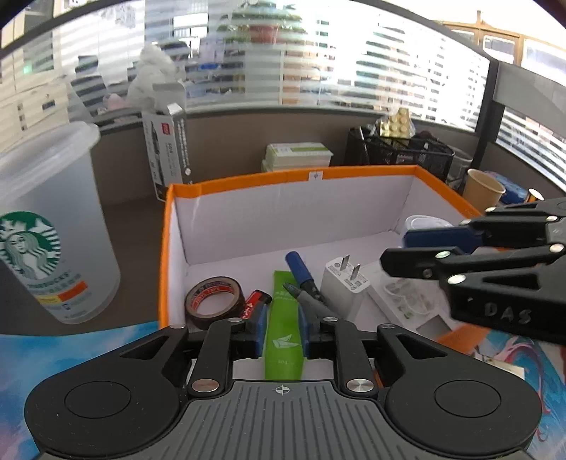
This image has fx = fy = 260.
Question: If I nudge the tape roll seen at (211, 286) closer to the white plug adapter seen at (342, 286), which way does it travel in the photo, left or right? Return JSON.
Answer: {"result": "right"}

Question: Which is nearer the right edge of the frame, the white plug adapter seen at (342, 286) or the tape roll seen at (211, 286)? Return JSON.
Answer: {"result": "the white plug adapter"}

